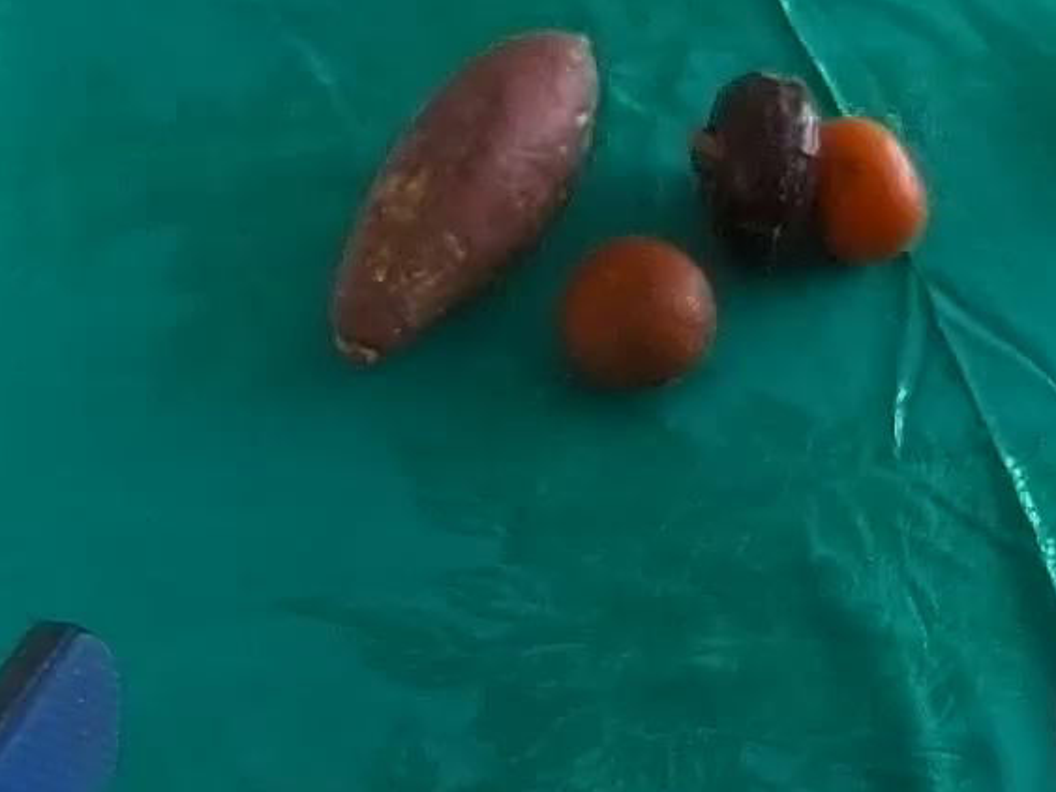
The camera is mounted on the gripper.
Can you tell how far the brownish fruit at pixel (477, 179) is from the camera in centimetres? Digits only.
24
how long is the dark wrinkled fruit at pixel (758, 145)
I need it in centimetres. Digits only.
4
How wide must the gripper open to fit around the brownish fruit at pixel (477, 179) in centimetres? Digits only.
4
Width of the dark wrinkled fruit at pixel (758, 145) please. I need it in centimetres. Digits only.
3
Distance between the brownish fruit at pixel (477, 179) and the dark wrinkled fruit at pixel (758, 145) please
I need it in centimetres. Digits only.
6
